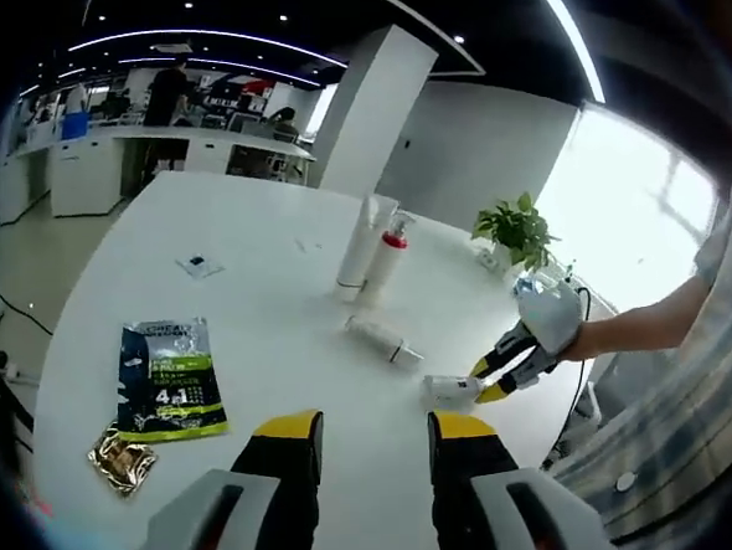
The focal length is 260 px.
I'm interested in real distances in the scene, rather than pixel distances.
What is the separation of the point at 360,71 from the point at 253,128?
56.85 inches

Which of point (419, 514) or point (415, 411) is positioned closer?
point (419, 514)

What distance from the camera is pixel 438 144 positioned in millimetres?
2975

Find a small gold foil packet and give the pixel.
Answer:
(124,459)

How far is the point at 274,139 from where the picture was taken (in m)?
2.88

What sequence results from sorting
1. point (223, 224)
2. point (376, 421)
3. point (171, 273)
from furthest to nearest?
point (223, 224) → point (171, 273) → point (376, 421)

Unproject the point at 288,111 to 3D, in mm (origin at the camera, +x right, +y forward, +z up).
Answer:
(-1129, 3166, 2399)

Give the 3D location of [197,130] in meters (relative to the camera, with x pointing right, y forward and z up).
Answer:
(-1.690, 1.950, 1.481)

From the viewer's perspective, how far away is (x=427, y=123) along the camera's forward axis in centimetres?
309.7

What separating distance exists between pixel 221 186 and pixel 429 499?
92.2 centimetres

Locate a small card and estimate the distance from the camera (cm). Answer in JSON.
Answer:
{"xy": [197, 266], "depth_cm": 36.8}

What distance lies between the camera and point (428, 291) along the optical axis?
602 mm

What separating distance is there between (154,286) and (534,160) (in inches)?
115.52

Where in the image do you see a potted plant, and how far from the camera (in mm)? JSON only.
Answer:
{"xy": [517, 231], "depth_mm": 945}

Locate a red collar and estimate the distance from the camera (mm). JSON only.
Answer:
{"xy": [395, 240], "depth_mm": 411}

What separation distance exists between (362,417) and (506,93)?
3.42 metres

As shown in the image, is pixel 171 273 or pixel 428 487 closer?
pixel 428 487

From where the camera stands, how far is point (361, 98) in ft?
7.31

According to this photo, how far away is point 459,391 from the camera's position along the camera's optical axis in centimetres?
31.5

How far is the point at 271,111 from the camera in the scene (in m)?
4.67

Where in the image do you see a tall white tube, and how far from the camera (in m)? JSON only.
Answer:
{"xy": [360, 240], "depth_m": 0.387}

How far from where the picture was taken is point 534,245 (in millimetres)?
934
